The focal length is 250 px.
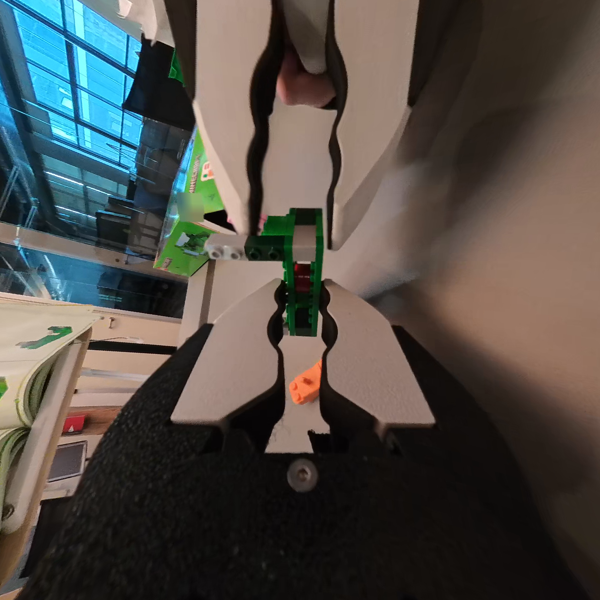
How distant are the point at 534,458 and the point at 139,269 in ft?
13.604

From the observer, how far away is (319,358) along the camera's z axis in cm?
17.6

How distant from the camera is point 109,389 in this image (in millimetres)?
2997

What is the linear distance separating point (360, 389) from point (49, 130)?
6374 millimetres

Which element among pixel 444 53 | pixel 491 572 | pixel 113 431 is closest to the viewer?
pixel 491 572

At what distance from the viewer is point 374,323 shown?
9.6cm

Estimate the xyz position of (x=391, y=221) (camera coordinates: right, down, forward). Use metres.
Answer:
(0.055, -0.047, 0.150)

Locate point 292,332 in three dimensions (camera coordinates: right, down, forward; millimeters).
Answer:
(-4, 19, 144)

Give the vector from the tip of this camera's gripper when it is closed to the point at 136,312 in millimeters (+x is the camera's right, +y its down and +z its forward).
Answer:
(-2252, 175, 3320)

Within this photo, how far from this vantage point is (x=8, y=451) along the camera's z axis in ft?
0.833

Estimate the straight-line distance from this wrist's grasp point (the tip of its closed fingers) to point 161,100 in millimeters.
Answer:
1411

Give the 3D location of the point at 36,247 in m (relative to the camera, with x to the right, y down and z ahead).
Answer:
(-3.120, -0.615, 2.976)

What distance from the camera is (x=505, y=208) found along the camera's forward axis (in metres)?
0.104

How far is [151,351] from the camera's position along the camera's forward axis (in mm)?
1382

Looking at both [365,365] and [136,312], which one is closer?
[365,365]

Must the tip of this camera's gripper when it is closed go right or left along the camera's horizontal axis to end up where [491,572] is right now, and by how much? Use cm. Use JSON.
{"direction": "right", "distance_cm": 2.9}

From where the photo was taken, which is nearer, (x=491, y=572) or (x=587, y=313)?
(x=491, y=572)

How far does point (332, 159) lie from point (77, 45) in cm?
562.3

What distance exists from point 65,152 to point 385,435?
250.82 inches

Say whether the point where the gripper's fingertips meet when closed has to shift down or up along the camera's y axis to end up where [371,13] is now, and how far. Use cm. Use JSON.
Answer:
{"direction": "up", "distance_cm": 8.2}

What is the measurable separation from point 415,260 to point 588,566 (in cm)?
11.5

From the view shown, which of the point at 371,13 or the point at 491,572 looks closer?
the point at 491,572

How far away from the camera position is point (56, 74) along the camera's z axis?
143.18 inches

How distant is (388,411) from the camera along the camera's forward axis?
0.215 ft

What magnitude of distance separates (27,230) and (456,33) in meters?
4.354

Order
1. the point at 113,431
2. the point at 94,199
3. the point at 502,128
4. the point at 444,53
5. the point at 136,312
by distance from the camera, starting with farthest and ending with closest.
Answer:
the point at 94,199 > the point at 136,312 > the point at 444,53 > the point at 502,128 > the point at 113,431

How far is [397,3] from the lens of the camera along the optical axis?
79mm
